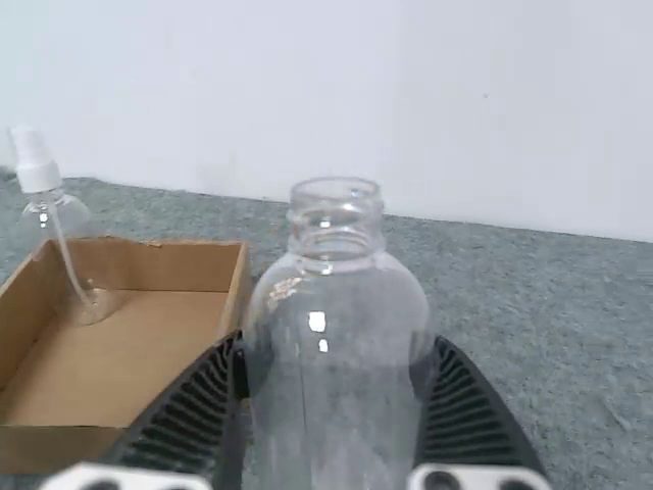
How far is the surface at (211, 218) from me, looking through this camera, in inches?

Approximately 18.7 inches

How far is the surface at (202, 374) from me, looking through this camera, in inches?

Approximately 4.0 inches

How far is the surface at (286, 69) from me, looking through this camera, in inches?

Approximately 16.9 inches

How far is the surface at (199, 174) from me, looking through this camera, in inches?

Approximately 19.8 inches

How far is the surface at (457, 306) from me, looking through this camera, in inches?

Approximately 15.2 inches

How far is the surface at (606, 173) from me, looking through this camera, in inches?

Approximately 17.4 inches

